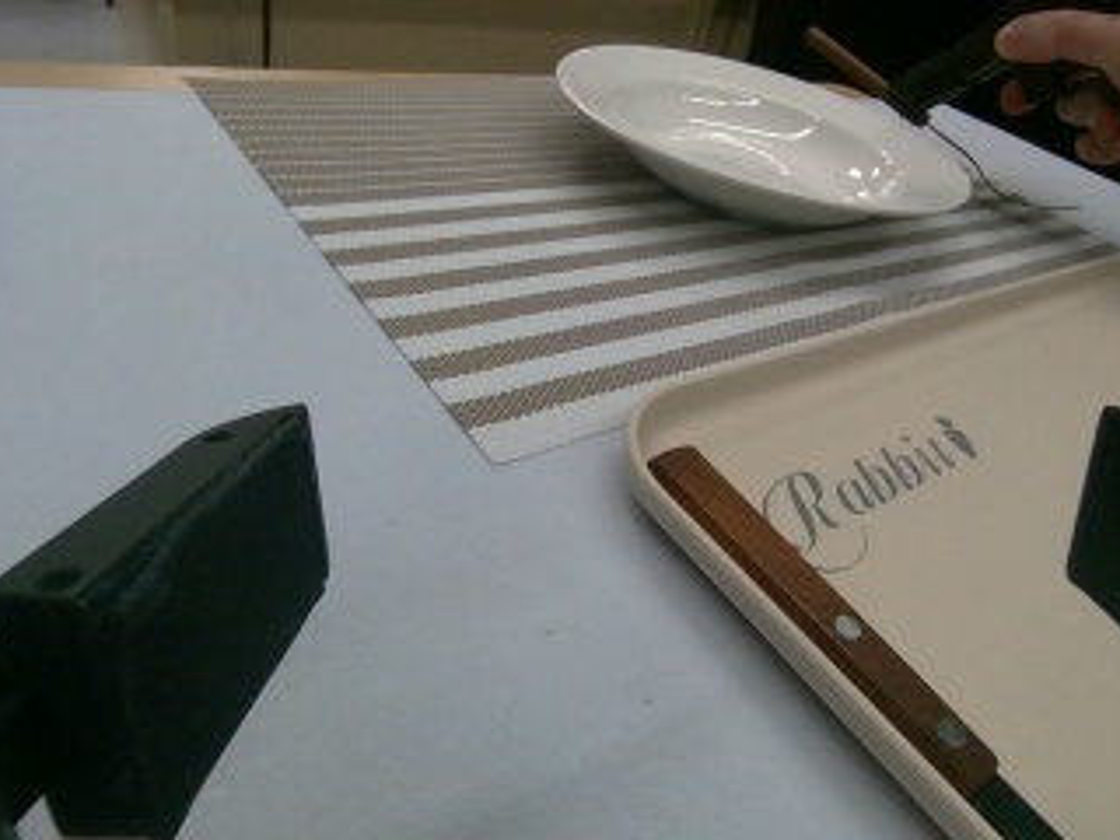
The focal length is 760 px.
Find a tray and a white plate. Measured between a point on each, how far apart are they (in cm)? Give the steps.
Tray: pixel (897, 435), depth ≈ 24.5 cm
White plate: pixel (782, 152), depth ≈ 44.1 cm
Difference across the image ≈ 16.1 cm
Depth difference = 44.1 - 24.5 = 19.6 cm
Total distance = √(difference across the image² + depth difference²) = √(16.1² + 19.6²) = 25.4 cm
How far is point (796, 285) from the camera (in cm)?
32.2
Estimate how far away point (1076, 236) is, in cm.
46.8
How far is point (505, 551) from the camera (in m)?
0.18
